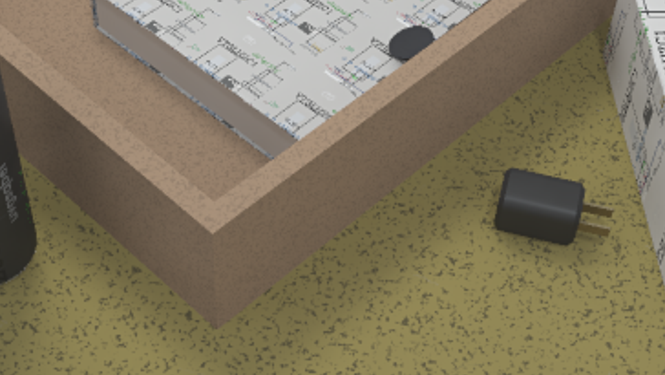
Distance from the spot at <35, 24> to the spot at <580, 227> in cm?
32.9
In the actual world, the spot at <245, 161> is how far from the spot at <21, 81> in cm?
12.5
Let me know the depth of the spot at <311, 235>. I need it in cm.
62.9
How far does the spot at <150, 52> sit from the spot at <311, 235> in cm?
15.5
